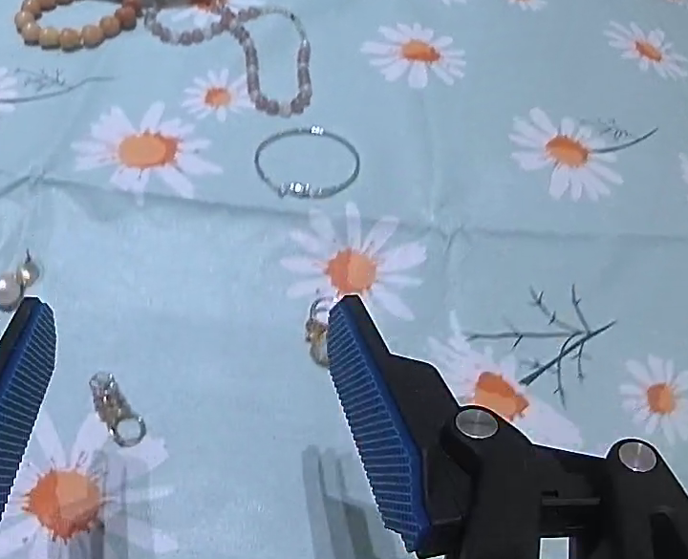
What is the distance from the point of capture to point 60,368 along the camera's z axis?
0.597ft

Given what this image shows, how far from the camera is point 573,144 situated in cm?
28.2

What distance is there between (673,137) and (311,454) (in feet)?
0.872

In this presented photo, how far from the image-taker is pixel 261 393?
7.57 inches

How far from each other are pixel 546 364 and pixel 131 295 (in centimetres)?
15.6

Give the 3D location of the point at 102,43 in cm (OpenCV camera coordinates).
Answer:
(-12.9, -12.8, 28.2)

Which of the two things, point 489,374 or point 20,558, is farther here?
point 489,374

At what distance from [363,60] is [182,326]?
0.177 m

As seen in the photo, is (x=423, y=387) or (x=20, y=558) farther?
(x=20, y=558)

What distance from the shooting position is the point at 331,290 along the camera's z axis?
21.9 centimetres

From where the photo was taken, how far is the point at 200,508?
0.166 meters

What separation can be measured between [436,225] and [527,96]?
0.373ft

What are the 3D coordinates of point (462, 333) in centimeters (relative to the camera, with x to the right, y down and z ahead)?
(4.5, 2.1, 21.7)

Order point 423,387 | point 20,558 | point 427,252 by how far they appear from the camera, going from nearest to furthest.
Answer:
point 423,387 → point 20,558 → point 427,252

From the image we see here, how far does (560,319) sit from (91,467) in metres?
0.177

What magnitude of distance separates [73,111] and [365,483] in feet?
0.681

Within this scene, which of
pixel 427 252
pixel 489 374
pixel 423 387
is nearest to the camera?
pixel 423 387

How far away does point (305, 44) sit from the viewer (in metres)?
0.299

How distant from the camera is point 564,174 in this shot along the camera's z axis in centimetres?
26.9

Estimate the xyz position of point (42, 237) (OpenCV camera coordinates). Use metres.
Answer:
(-0.116, -0.014, 0.207)

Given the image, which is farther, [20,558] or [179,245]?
[179,245]

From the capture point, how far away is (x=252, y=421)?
0.186 metres

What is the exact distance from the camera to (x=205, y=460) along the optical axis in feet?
0.575
